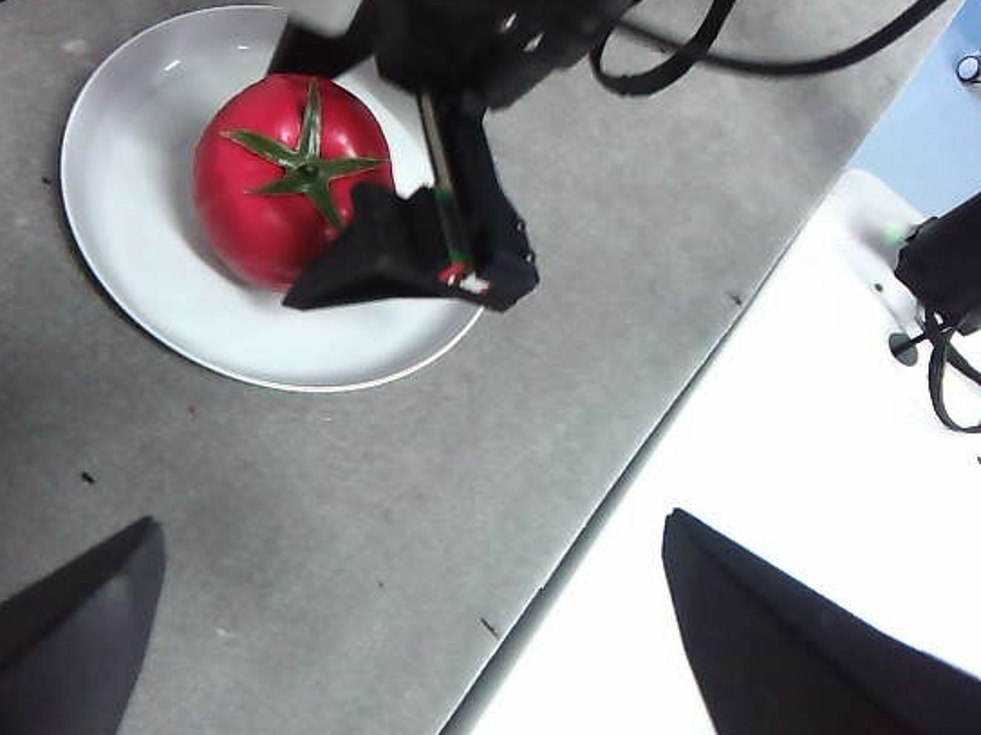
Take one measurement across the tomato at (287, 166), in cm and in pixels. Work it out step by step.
Physical size ≈ 7.5 cm
Opposite edges: (210, 239), (358, 101)
Apparent size = √((358 - 210)² + (239 - 101)²) = 202 px
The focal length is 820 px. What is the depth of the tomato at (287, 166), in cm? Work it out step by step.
Depth = focal length · physical size / apparent size = 820 · 7.5 / 202 = 30.4 cm
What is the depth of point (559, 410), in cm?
36.6
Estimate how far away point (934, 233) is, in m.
0.474
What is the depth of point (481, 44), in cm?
24.3
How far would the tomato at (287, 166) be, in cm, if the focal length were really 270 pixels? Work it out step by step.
Depth = focal length · physical size / apparent size = 270 · 7.5 / 202 = 10.0 cm
